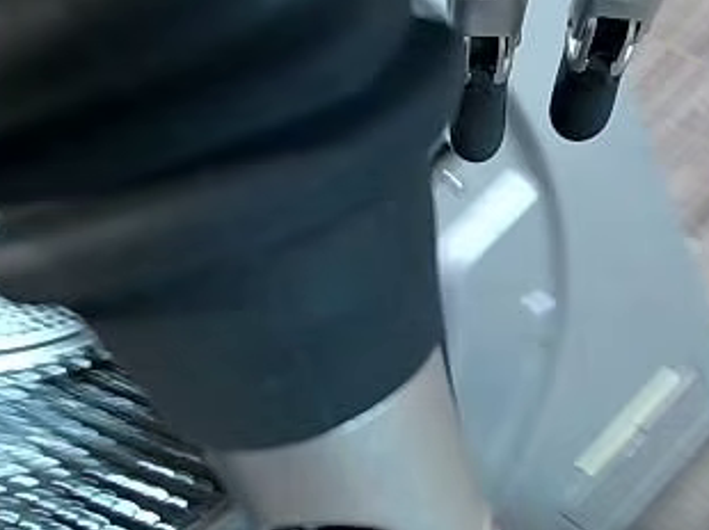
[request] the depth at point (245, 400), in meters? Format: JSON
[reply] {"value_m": 0.089}
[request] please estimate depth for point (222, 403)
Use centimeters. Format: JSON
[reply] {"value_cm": 9.0}
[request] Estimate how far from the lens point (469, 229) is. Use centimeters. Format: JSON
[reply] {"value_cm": 30.9}
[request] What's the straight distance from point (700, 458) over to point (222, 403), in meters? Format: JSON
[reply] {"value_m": 0.545}
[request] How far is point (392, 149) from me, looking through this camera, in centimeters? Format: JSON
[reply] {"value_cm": 6.6}
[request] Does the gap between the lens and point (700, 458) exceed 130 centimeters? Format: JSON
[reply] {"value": false}
